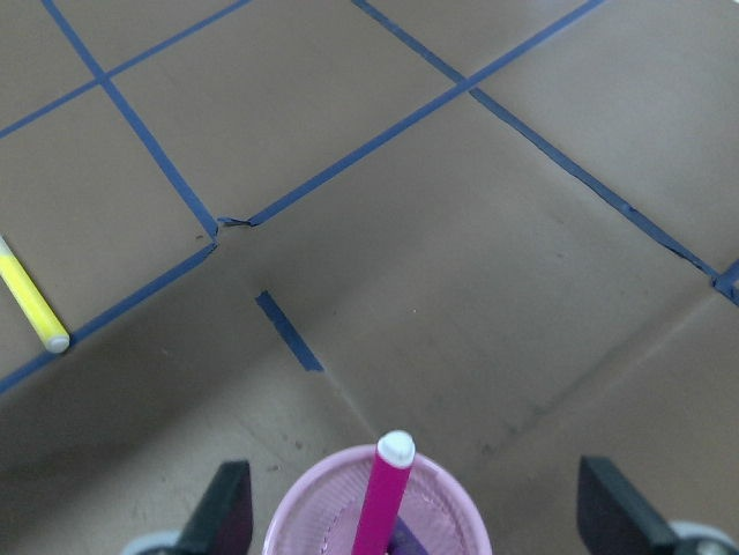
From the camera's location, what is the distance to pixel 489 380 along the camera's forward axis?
332 millimetres

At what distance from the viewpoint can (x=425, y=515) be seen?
23.8 cm

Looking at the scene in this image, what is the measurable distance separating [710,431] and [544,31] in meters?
0.351

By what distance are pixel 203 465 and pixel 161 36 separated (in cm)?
42.1

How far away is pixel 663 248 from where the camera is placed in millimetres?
361

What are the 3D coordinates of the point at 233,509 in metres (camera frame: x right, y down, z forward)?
(-0.034, 0.056, 0.127)

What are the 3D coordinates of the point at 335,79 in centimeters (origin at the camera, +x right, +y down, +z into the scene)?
(-3.6, -17.3, 47.3)

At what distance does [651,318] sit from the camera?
13.36 inches

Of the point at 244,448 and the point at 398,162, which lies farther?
the point at 398,162

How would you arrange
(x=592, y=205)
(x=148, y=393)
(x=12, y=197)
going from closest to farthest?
(x=148, y=393)
(x=592, y=205)
(x=12, y=197)

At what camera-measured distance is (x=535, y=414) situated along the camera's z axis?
1.049 feet

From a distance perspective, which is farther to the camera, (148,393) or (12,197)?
(12,197)

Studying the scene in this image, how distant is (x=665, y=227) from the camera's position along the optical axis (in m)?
0.368

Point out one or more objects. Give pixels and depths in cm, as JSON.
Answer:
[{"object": "cup", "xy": [312, 509], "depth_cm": 23.2}, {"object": "pink pen", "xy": [387, 491], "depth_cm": 21.1}]

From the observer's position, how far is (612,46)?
0.454 m

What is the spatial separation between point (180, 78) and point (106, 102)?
71 mm

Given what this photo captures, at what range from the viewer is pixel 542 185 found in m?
0.396

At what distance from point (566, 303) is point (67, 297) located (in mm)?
357
